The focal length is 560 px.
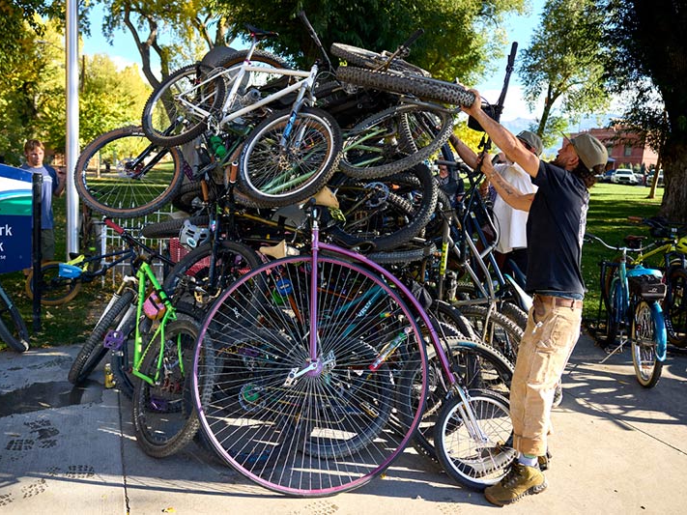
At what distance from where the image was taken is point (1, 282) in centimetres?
743

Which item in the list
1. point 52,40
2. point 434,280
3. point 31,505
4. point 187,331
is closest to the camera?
point 31,505

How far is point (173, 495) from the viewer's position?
3.18 meters

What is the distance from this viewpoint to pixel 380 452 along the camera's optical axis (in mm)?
3778

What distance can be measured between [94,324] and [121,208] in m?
1.91

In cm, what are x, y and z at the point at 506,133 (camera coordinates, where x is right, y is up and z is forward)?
(91, 69, 316)

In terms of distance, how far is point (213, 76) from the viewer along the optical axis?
4599mm

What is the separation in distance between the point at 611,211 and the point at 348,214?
21.6 m

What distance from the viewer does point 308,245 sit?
140 inches

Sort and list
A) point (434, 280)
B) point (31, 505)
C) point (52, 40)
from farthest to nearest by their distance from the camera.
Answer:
point (52, 40)
point (434, 280)
point (31, 505)

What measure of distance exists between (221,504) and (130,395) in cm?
147

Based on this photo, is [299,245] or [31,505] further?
[299,245]

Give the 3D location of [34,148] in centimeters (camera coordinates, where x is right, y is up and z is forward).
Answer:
(-397, 140, 713)

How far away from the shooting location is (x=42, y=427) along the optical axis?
3820 mm

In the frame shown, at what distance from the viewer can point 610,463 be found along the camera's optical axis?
12.7 ft

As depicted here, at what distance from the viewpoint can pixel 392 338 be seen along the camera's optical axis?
12.0 ft

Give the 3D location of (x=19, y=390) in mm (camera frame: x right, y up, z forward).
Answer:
(-2553, -1052, 4376)

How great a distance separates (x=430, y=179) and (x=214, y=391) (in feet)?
7.20

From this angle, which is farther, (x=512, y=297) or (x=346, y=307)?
(x=512, y=297)

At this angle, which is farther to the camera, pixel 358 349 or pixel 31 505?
pixel 358 349

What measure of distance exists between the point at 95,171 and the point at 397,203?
2789mm

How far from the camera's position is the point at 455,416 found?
11.8ft

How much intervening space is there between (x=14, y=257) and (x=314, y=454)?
13.1 feet
